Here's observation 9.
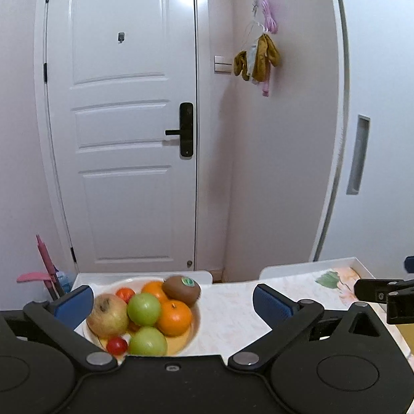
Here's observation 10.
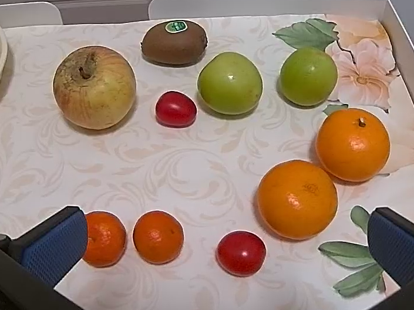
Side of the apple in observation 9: left.
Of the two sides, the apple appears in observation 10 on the left.
